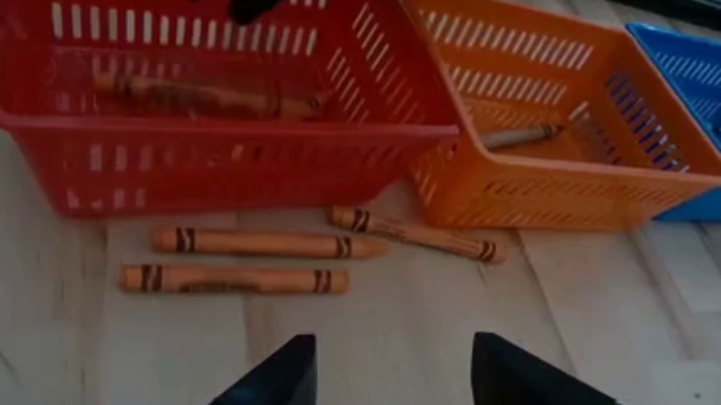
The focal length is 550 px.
- If the arm reached for the image centre instead of the orange crayon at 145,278, which way would it need to shift to reach the orange crayon, left or right?
- left
- If you cut the photo in half but wanted to keep the orange crayon, which half would you throw away, right or left?
- right
- To tow the red basket at 86,15 closer to the centre of the photo, which side of it should the rope be tied to, right or left?
- right
